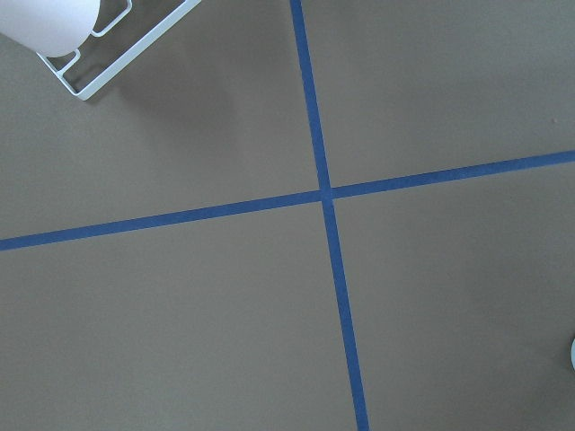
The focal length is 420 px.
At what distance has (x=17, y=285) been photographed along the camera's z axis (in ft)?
1.232

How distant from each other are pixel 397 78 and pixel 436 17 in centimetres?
6.5

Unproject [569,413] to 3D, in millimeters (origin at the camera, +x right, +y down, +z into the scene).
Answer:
(239, 166, 352)

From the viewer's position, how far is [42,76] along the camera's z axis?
38.3 centimetres

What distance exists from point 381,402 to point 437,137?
235 mm

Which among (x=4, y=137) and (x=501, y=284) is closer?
(x=501, y=284)

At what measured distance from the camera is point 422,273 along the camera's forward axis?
1.186 ft

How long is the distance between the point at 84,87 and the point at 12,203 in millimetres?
124

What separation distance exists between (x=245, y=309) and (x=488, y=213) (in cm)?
22.7

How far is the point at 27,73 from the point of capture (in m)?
0.384

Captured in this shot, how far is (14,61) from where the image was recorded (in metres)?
0.385

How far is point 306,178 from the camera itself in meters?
0.369

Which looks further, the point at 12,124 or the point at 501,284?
the point at 12,124

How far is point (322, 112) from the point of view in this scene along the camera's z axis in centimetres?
37.1

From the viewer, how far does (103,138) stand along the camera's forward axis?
37.8cm

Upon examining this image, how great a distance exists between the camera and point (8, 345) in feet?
1.226

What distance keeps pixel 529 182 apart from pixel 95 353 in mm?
409

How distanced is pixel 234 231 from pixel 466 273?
0.204m

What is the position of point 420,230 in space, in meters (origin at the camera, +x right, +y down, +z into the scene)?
(0.115, 0.011, 0.363)

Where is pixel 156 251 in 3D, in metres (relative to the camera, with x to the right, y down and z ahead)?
(-0.117, 0.030, 0.372)
